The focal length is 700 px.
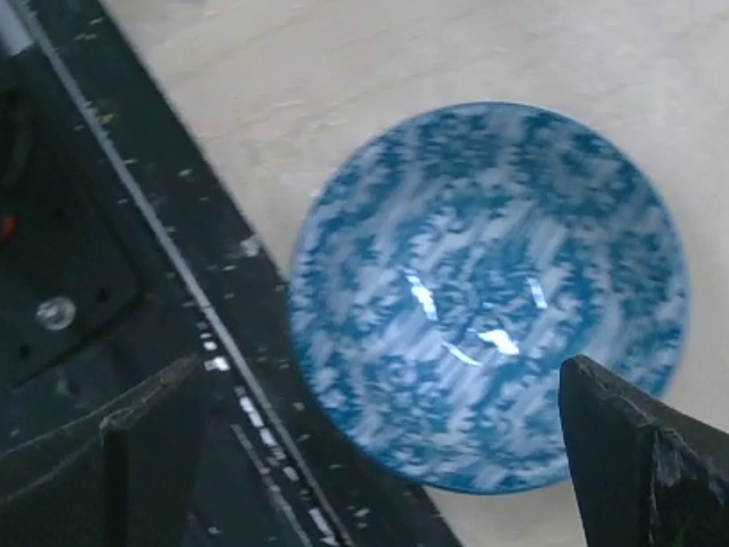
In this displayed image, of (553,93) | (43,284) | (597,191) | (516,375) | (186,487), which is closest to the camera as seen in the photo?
(186,487)

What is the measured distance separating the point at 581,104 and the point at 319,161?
0.10 meters

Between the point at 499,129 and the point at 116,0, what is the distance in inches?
7.72

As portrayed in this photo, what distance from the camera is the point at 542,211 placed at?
24.4cm

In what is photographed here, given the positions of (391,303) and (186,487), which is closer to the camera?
(186,487)

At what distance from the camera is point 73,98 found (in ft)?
1.05

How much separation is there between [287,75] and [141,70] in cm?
7.3

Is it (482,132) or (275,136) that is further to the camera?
(275,136)

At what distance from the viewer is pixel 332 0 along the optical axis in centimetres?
29.6

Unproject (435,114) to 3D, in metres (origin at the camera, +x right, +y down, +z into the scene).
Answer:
(0.022, -0.049, 0.218)

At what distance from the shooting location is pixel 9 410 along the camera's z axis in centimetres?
28.8

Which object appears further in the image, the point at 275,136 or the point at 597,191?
the point at 275,136

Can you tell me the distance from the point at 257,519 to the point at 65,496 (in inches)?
7.60

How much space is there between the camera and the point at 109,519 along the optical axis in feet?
0.32

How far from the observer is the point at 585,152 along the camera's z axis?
213 millimetres

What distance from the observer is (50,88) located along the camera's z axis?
12.39 inches

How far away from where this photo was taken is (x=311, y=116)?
29.0 centimetres

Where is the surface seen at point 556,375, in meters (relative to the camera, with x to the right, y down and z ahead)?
(0.066, 0.035, 0.237)

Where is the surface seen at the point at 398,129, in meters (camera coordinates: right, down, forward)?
(0.011, -0.045, 0.220)

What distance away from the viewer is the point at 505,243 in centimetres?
25.2

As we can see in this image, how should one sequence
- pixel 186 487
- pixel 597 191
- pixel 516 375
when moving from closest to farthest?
1. pixel 186 487
2. pixel 597 191
3. pixel 516 375

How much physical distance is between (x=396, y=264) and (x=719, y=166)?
125mm

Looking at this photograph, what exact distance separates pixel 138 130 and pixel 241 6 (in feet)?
0.23
